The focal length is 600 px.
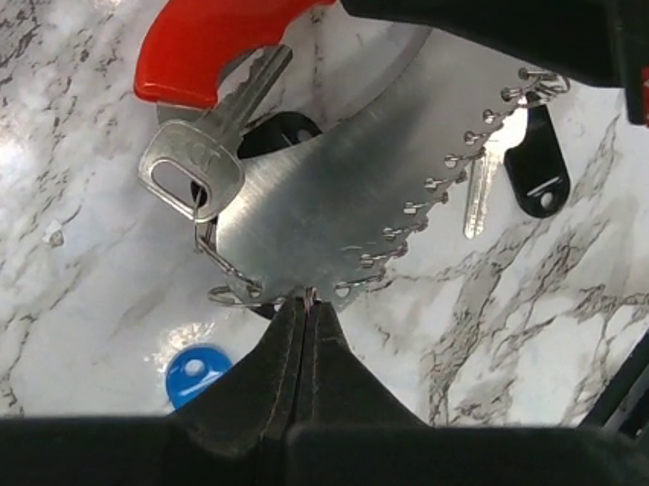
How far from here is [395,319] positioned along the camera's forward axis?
213mm

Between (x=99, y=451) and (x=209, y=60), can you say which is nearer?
(x=99, y=451)

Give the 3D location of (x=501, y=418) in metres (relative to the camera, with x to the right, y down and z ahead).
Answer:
(0.072, 0.071, 0.240)

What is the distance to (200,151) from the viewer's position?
5.96 inches

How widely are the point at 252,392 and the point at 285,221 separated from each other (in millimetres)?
73

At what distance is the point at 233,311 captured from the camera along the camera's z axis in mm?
191

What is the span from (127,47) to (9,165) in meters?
0.045

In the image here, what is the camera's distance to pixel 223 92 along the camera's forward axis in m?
0.158

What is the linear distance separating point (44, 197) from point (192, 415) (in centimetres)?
11.1

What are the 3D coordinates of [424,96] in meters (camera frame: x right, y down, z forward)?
(0.027, -0.039, 0.159)

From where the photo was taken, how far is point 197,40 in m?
0.146

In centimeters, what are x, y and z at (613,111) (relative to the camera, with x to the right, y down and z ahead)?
(11.1, -5.0, 22.5)

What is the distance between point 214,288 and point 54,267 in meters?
0.045

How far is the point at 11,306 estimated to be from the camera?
169mm

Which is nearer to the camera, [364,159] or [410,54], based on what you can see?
[364,159]

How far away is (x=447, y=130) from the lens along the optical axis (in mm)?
161

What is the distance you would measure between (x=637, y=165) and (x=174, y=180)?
0.601 ft

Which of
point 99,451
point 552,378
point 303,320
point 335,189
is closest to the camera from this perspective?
point 99,451

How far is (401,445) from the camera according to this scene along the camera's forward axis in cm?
3.2

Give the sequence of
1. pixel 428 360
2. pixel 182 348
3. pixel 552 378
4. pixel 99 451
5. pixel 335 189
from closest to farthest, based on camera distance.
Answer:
pixel 99 451 < pixel 335 189 < pixel 182 348 < pixel 428 360 < pixel 552 378

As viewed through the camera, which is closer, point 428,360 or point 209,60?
point 209,60

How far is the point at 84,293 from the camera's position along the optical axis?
0.574 feet

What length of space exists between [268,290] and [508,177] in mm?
107
